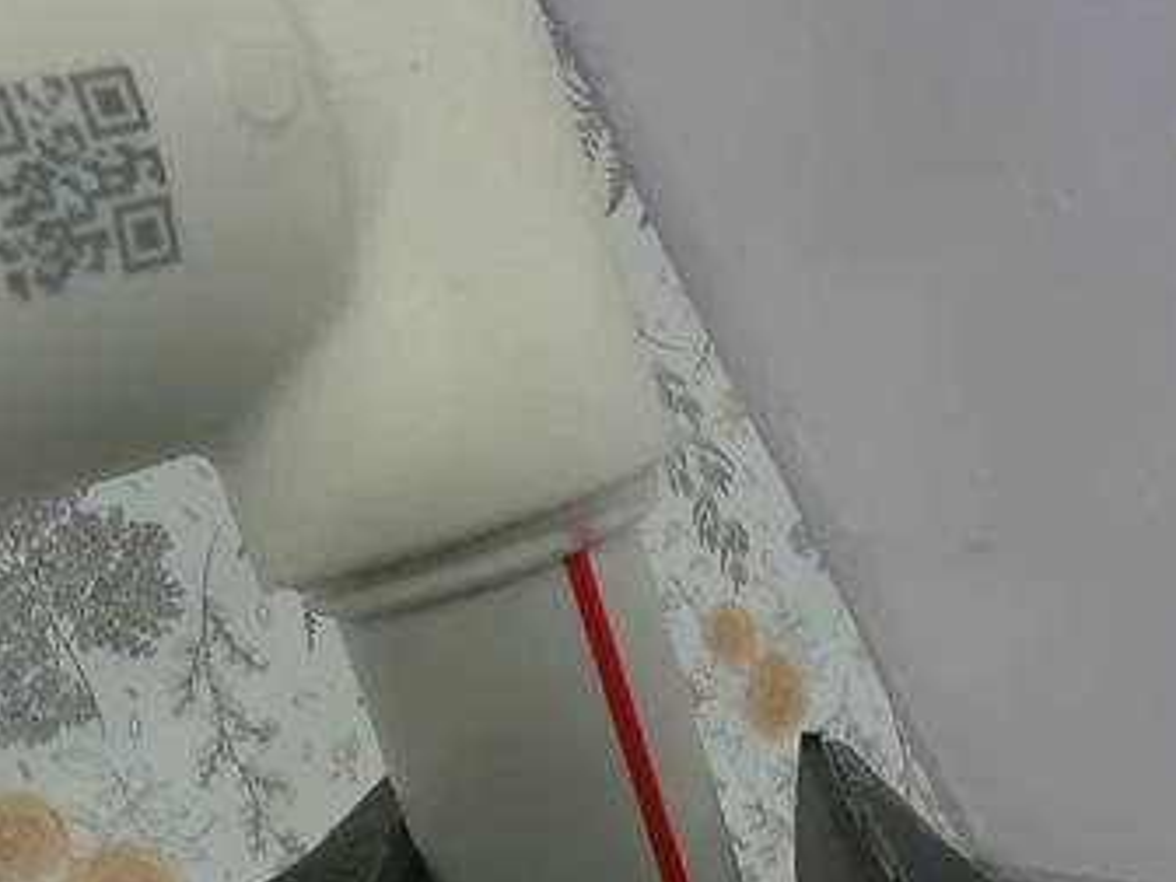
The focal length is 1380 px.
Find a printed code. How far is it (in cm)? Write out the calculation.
Location: (68, 162)
Endpoints: (39, 77), (88, 274)
Apparent size = sqrt((88 - 39)**2 + (274 - 77)**2) = 203 px
Actual size ~ 1.1 cm
Distance from the camera = focal length * actual size / apparent size = 1380 * 1.1 / 203 = 7.5 cm
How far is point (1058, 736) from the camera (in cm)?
65.0
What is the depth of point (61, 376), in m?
0.079
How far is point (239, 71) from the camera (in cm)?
8.2
